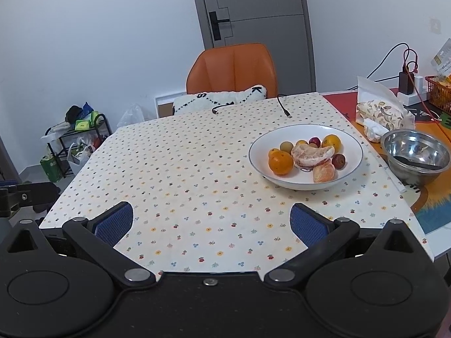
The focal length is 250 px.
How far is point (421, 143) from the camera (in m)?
0.34
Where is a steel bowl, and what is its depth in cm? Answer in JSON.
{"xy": [414, 147], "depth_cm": 34.8}
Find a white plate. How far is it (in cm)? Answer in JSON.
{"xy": [354, 160], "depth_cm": 37.3}
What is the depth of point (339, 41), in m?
1.34
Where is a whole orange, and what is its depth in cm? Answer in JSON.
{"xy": [281, 162], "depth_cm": 40.2}
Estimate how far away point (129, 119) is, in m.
1.87
